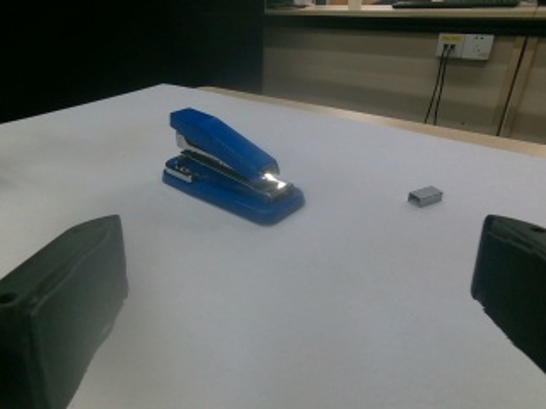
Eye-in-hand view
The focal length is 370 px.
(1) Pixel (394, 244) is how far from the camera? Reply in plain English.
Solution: Looking through the camera, pixel (394, 244) is about 24.8 cm away.
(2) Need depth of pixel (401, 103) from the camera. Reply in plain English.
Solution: From the viewpoint of this photo, pixel (401, 103) is 146.0 cm away.
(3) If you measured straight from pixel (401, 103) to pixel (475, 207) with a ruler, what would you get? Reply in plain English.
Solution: The distance of pixel (401, 103) from pixel (475, 207) is about 128.8 cm.
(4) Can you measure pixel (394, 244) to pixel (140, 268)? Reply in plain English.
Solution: Between pixel (394, 244) and pixel (140, 268), the distance is 16.6 cm.
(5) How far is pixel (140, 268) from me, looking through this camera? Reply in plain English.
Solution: Pixel (140, 268) has a depth from the camera of 23.2 cm.
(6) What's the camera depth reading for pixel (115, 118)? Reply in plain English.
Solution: Relative to the camera, pixel (115, 118) sits at a depth of 51.8 cm.
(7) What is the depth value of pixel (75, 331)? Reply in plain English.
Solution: The camera sees pixel (75, 331) at a depth of 6.8 cm.
